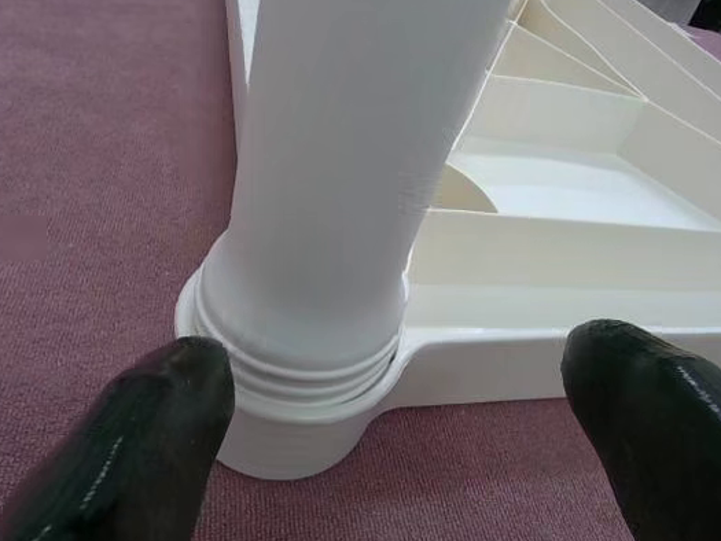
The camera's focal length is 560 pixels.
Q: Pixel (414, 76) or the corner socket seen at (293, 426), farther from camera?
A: the corner socket seen at (293, 426)
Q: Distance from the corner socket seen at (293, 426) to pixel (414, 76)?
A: 8.0 cm
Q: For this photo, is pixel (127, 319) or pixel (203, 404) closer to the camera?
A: pixel (203, 404)
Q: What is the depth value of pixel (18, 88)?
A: 23.3 cm
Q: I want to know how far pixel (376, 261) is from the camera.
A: 10.8 cm
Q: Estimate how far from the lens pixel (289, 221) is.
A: 10.2 cm
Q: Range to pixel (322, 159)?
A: 9.2 cm
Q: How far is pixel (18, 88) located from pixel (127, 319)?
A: 13.3 cm
